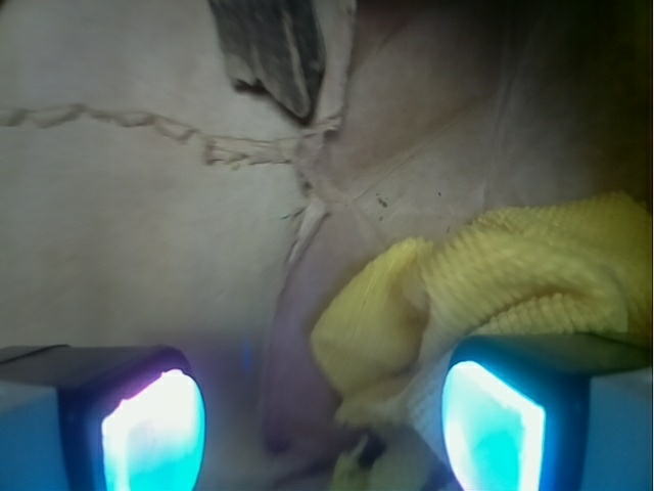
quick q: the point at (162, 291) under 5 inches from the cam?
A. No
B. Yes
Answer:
B
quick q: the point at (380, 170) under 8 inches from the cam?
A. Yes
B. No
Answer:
A
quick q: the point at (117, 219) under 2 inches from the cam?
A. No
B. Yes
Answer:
A
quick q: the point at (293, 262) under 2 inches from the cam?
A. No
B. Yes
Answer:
A
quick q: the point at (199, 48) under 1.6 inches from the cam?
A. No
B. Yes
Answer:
A
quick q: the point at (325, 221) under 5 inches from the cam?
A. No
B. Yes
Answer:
B
